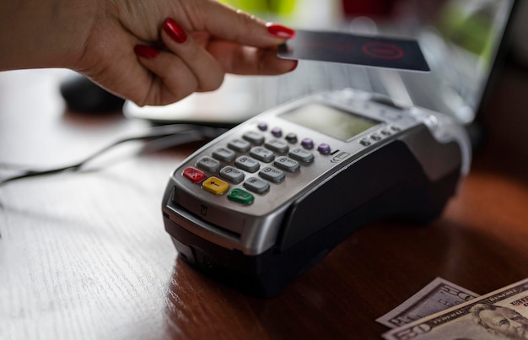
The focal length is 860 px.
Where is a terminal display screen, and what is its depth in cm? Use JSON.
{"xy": [330, 121], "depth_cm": 52.5}
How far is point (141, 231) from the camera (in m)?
0.517
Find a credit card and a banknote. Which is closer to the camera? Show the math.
Credit card: pixel (355, 50), depth ≈ 52.8 cm
Banknote: pixel (427, 303), depth ≈ 46.0 cm
Depths: 46.0 < 52.8
Closer: banknote
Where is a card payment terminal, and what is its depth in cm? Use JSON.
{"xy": [309, 185], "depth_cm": 45.3}
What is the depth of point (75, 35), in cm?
50.5
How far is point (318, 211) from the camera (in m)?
0.456
